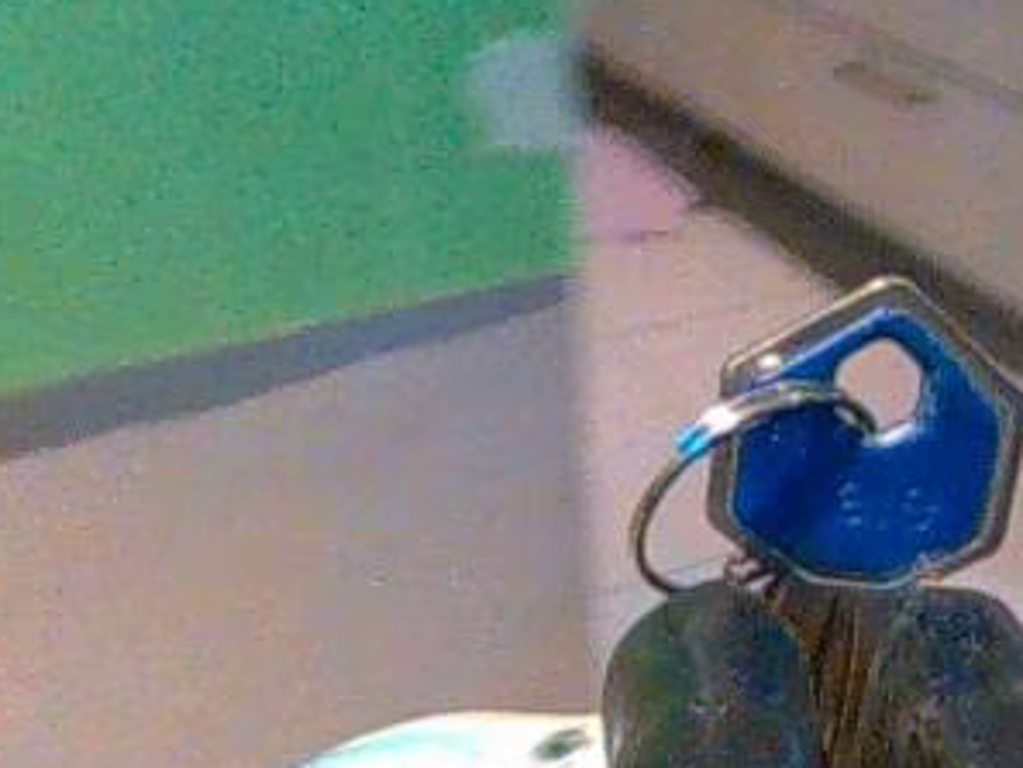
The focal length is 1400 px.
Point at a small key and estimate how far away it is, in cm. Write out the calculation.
Location: (835, 501)
Opposite edges: (767, 420), (1016, 452)
Size in pixels = √((1016 - 767)² + (452 - 420)²) = 251 px
Actual size ≈ 2.0 cm
Distance = focal length · actual size / size in pixels = 1400 · 2.0 / 251 = 11.2 cm
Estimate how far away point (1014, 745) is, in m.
0.074
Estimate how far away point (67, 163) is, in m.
0.470
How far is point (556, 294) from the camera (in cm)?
59.1
